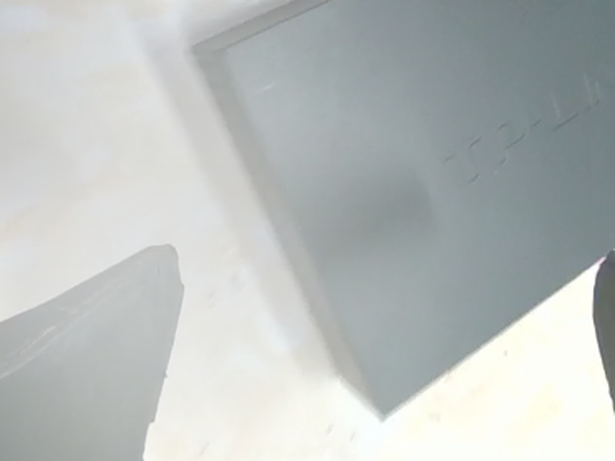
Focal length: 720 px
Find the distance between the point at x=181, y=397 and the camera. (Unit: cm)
~18.6 centimeters.
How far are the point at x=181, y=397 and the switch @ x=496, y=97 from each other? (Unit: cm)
~10.8 centimeters.
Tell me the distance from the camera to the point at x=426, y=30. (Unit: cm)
~15.9 centimeters.
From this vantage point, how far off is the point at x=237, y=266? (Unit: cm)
~18.3 centimeters.
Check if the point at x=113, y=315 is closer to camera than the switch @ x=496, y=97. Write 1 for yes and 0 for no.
1
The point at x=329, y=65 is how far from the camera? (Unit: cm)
~15.2 centimeters.
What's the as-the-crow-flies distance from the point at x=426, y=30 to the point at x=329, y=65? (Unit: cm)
~2.6 centimeters.
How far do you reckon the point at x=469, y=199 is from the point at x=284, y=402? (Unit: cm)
~7.4 centimeters.
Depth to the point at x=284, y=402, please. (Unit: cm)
~19.8 centimeters.
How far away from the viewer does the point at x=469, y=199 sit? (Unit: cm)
~17.5 centimeters.
